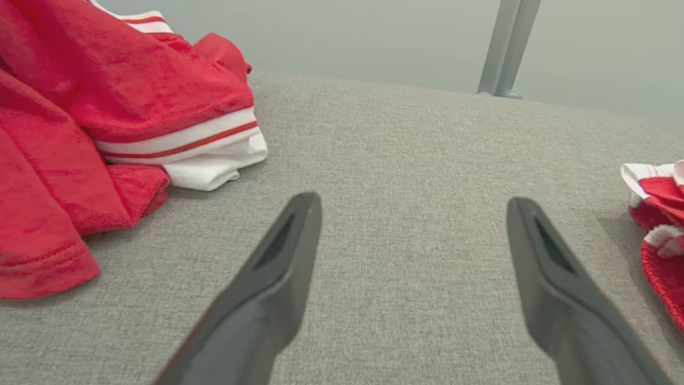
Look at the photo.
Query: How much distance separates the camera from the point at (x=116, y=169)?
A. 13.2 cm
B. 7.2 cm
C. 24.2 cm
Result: C
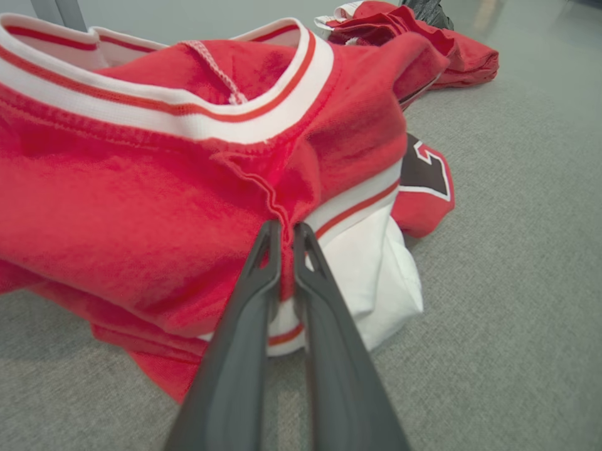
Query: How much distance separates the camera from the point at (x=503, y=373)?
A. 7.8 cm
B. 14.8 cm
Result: B
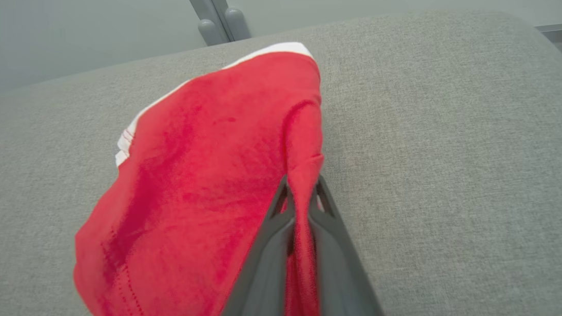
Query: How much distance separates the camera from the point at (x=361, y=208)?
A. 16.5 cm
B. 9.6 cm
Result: A
